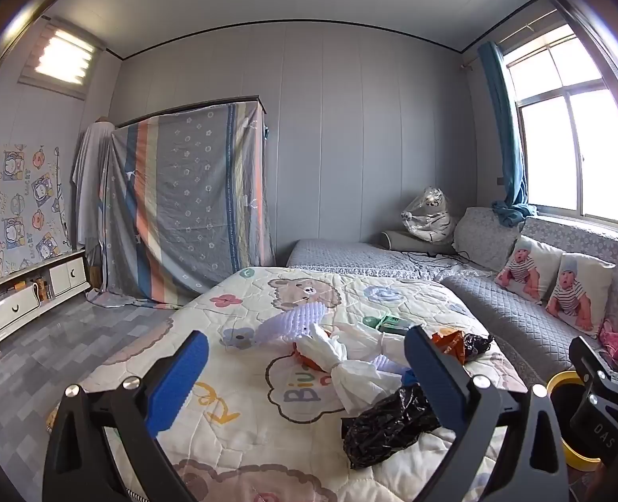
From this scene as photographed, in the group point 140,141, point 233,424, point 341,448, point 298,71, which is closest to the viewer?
point 341,448

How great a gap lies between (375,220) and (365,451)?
2261 millimetres

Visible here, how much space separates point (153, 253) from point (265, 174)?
4.040 feet

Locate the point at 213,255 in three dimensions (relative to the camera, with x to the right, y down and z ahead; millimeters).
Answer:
(-733, 31, 1774)

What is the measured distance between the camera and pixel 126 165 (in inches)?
63.24

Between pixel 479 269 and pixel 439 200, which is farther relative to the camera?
pixel 439 200

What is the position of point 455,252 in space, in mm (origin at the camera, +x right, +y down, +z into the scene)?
(1371, 3, 1987)

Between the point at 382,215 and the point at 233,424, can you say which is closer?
the point at 233,424

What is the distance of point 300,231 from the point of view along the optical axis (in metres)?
2.297

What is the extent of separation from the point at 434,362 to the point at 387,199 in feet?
7.685

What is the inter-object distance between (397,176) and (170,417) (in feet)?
8.063

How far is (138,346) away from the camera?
0.342m

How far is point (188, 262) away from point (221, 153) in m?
0.882

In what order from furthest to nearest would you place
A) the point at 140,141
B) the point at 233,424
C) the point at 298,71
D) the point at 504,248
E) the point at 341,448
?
the point at 298,71
the point at 140,141
the point at 504,248
the point at 233,424
the point at 341,448

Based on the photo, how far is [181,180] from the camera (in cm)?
166.5

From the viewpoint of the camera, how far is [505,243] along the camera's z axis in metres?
1.382

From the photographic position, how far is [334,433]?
21.6cm

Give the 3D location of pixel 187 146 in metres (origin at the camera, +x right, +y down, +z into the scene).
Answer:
(-0.942, -0.828, 1.616)

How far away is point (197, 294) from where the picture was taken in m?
1.810

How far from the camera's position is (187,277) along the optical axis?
179.2 cm

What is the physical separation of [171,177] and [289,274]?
4.907 ft

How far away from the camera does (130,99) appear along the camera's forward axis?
1.934 metres
